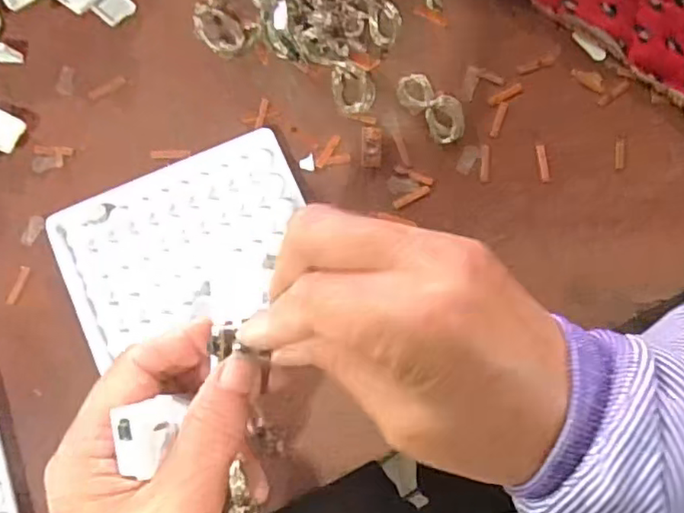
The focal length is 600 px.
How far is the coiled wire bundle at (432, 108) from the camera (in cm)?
34.5
